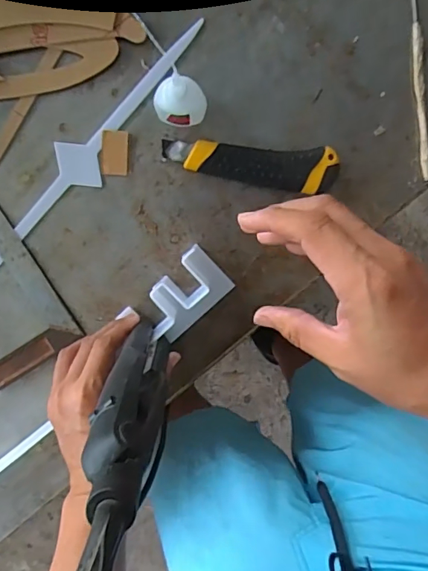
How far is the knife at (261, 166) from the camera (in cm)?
43.2
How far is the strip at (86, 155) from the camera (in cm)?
44.2
